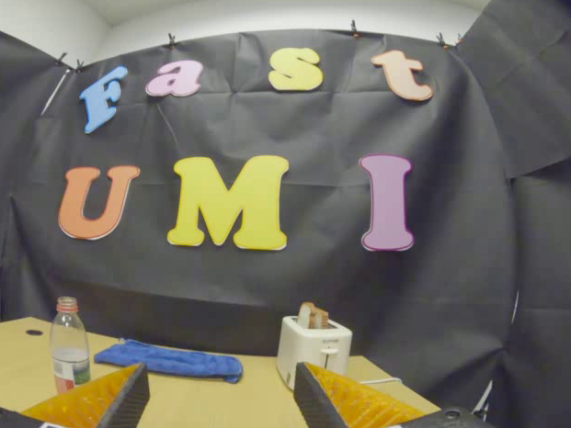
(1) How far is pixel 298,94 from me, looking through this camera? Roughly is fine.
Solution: 0.96 meters
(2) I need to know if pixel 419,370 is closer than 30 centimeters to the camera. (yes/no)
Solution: no
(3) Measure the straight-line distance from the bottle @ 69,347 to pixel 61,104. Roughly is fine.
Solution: 1.35 meters
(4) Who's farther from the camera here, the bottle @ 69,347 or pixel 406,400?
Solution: pixel 406,400
